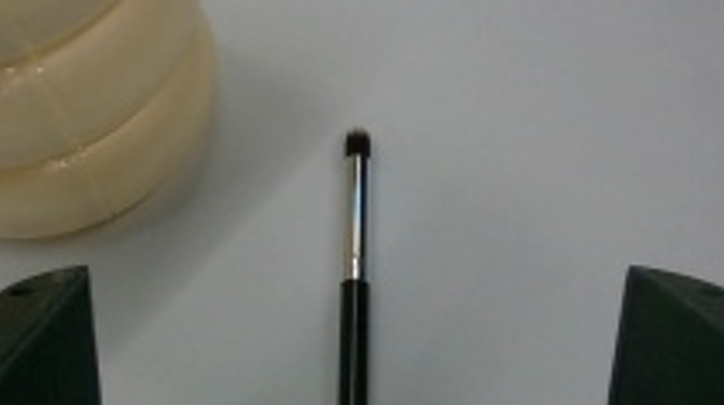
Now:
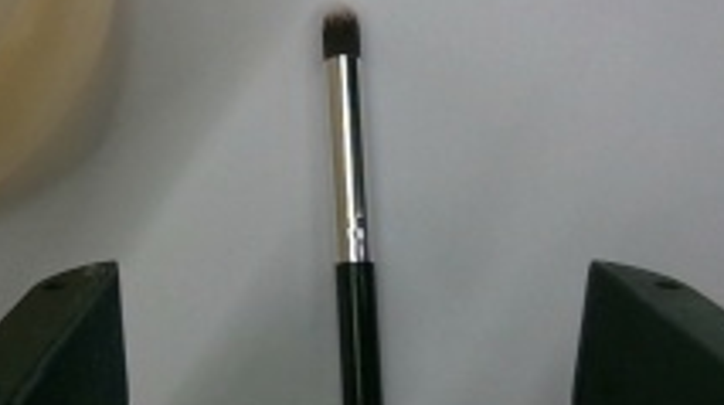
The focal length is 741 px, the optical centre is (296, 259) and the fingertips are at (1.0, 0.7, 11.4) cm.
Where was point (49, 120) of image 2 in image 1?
[157, 174]
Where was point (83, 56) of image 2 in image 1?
[187, 138]
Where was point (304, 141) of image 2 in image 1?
[326, 208]
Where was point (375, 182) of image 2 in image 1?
[374, 235]
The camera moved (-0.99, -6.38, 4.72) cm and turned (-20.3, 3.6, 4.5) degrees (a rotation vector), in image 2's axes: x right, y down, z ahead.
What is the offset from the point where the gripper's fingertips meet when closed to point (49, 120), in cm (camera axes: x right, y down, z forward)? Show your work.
Same point in image 1: (157, 174)
Lens distortion: small
With the camera's turn undone = (157, 174) rotated by (20.3, -3.6, -4.5) degrees = (71, -104)
Parallax in y = -104 - 120 = -224 px
Pixels from centre = -104 - 259 = -363 px
Depth = (focal length · move down - pixels from centre · move ahead) / parallax = (741 · (-6.38) - (-363) · 4.72) / (-224) = (-4727.58 - (-1713.36)) / (-224) = -3014.22 / (-224) = 13.5 cm
Right of the camera = (x - centre x) · depth / focal length = (49 - 296) · 13.5 / 741 = -4.5 cm
Down from the camera = (y - centre y) · depth / focal length = (120 - 259) · 13.5 / 741 = -2.5 cm
From the fingertips = (right, down, depth) - fingertips = (-4.5, -2.5, 13.5) - (1.0, 0.7, 11.4) = (-5.5, -3.2, 2.1) cm
Would closing now pinch that exact spot? no
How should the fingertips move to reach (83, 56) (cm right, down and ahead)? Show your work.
Same point in image 1: (187, 138)
Lens distortion: small
With the camera's turn undone = (187, 138) rotated by (20.3, -3.6, -4.5) degrees = (99, -152)
Parallax in y = -152 - 56 = -208 px
Pixels from centre = -152 - 259 = -411 px
Depth = (focal length · move down - pixels from centre · move ahead) / parallax = (741 · (-6.38) - (-411) · 4.72) / (-208) = (-4727.58 - (-1939.92)) / (-208) = -2787.66 / (-208) = 13.4 cm
Right of the camera = (x - centre x) · depth / focal length = (83 - 296) · 13.4 / 741 = -3.9 cm
Down from the camera = (y - centre y) · depth / focal length = (56 - 259) · 13.4 / 741 = -3.7 cm
From the fingertips = (right, down, depth) - fingertips = (-3.9, -3.7, 13.4) - (1.0, 0.7, 11.4) = (-4.9, -4.4, 2.0) cm
Would closing now pinch that exact spot? no
